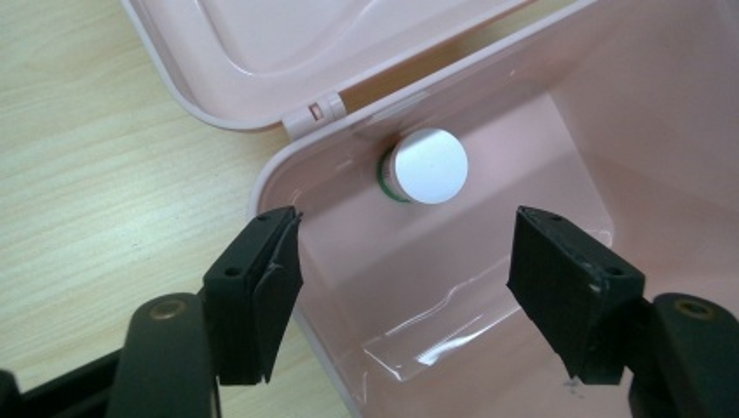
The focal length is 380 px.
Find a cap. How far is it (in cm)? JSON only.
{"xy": [427, 164], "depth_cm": 19.7}
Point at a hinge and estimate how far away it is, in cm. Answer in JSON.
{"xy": [316, 110], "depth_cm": 11.7}
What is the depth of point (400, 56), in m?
0.13
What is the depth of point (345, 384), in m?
0.12
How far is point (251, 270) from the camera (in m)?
0.07
